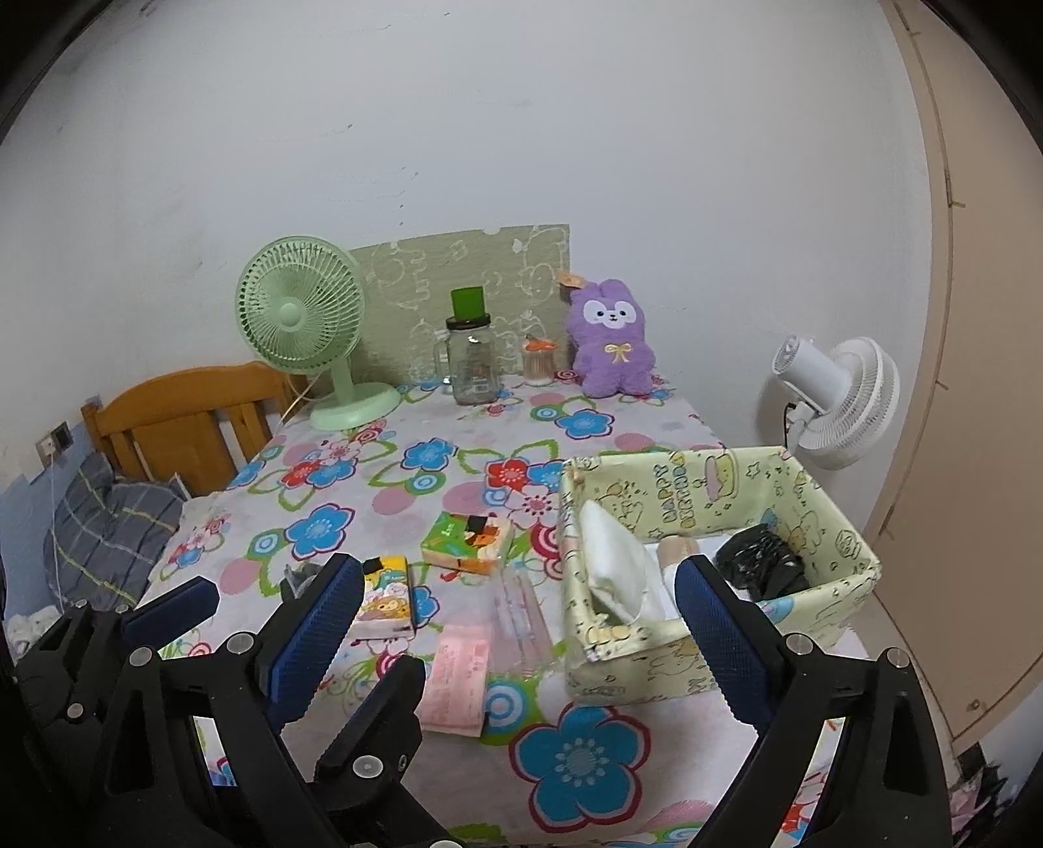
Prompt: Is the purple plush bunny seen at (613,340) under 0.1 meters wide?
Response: No

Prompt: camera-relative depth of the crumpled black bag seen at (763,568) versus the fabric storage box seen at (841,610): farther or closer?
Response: farther

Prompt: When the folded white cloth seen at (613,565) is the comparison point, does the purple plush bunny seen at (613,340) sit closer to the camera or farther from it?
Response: farther

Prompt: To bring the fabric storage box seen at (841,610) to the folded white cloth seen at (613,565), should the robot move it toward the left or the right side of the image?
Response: left

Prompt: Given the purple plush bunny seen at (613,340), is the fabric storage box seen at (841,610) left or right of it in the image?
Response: right

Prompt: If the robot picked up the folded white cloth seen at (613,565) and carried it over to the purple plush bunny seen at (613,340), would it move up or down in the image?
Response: up

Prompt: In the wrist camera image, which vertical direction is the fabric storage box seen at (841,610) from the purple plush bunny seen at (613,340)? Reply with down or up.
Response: down

